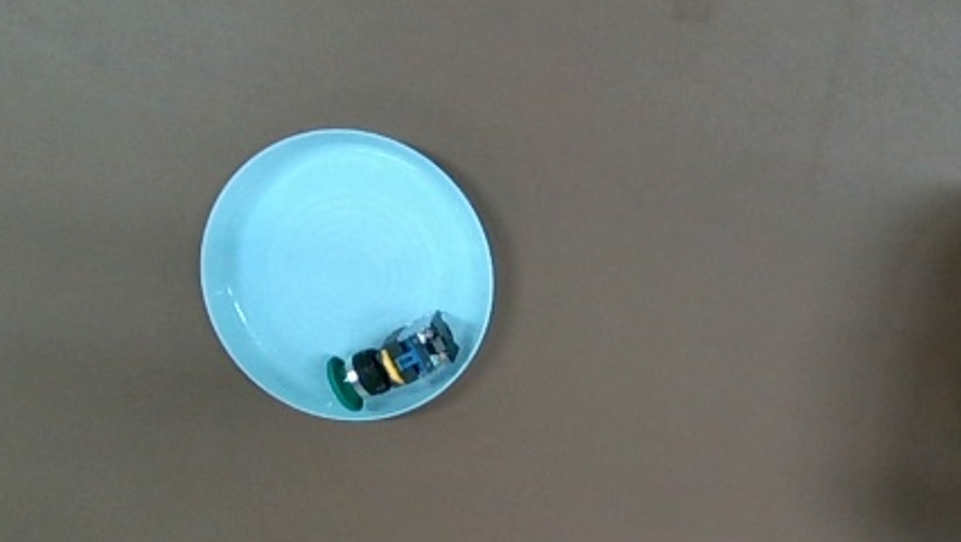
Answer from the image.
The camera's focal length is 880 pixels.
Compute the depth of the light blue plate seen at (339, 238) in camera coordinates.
It's roughly 56cm from the lens.
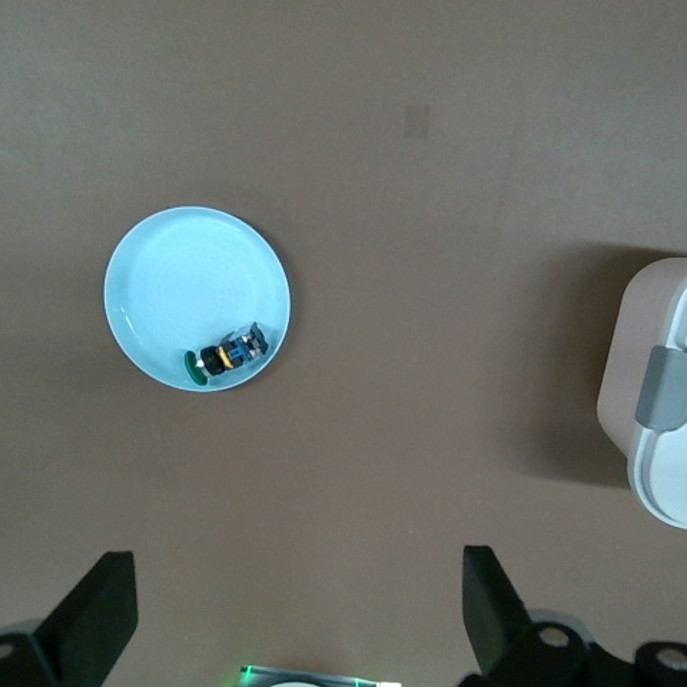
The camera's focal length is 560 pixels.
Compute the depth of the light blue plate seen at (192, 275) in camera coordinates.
It's roughly 56cm from the lens.
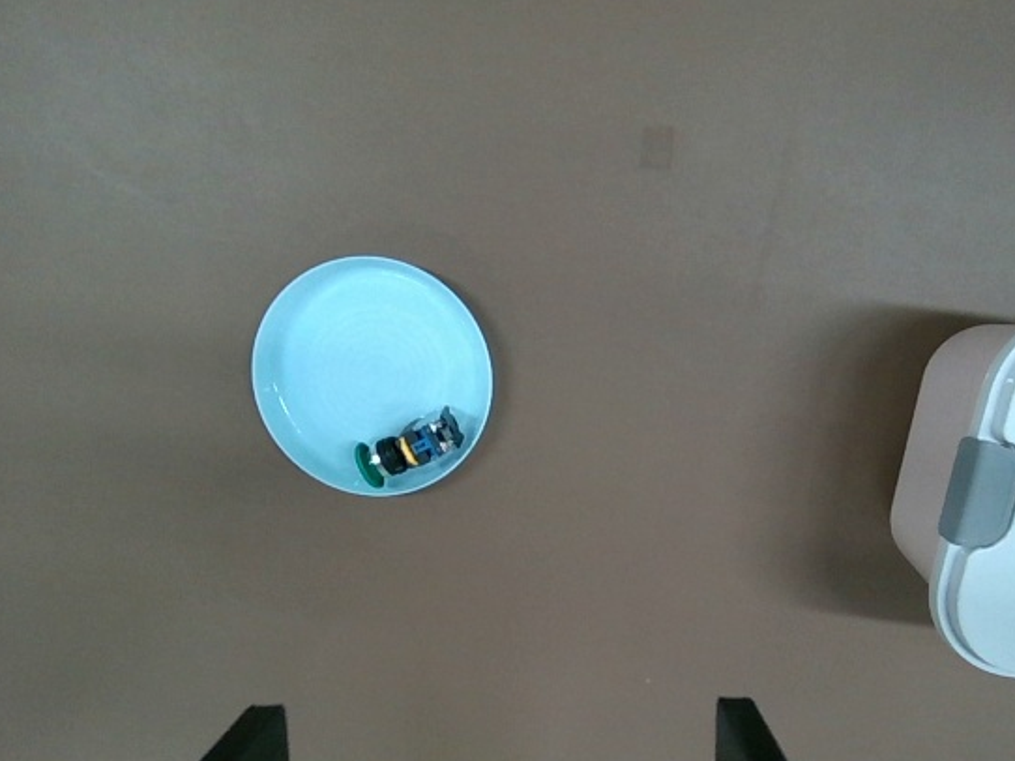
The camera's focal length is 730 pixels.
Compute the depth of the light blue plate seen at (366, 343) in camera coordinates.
It's roughly 57cm from the lens.
